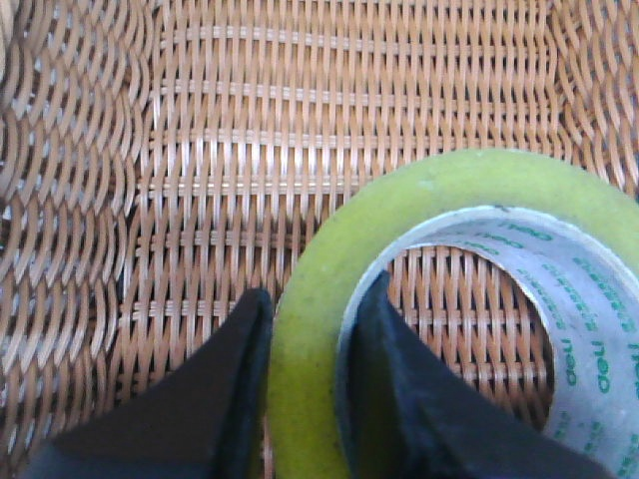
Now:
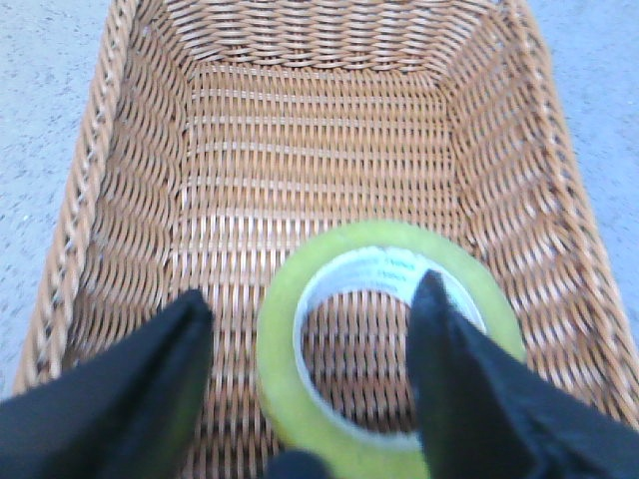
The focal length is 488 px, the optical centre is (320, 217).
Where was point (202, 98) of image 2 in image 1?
out of view
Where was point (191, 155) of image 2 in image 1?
[166, 46]
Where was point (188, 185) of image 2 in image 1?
[162, 92]
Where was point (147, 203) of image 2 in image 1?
[94, 117]
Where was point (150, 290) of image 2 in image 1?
[104, 257]
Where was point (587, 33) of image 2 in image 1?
out of view
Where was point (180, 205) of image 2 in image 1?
[151, 123]
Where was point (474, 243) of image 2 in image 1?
hidden
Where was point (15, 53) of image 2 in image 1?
out of view
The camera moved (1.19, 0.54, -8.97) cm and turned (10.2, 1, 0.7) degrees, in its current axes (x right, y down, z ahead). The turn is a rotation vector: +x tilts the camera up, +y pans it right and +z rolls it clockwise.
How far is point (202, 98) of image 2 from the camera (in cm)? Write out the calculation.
Match in image 1: out of view, so can't triangulate
Depth ≈ 31.6 cm
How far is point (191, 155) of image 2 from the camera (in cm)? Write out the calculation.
Match in image 1: (166, 46)
Lens distortion: small
Without the rotation = (166, 46) rotated by (-10.2, -1, -0.7) degrees = (162, 140)
Disparity in x = 162 - 191 = -29 px
Pixels from centre = 162 - 320 = -158 px
Depth = (focal length * move right - pixels from centre * move ahead) / disparity = (488 * 1.19 - (-158) * (-8.97)) / (-29) = (580.72 - 1417.26) / (-29) = -836.54 / (-29) = 28.8 cm
